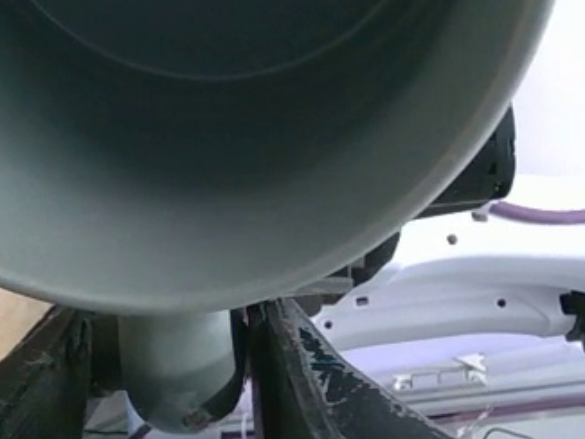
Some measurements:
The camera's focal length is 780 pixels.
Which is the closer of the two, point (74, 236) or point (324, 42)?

point (74, 236)

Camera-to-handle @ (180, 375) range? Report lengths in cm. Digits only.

13.0

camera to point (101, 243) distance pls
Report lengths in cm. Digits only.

10.5

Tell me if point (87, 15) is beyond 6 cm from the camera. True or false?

True

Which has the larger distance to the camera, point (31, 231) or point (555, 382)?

point (555, 382)

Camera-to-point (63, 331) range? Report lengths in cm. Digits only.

12.4

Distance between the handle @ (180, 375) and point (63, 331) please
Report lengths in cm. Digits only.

2.1

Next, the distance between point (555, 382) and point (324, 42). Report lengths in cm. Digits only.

80.4

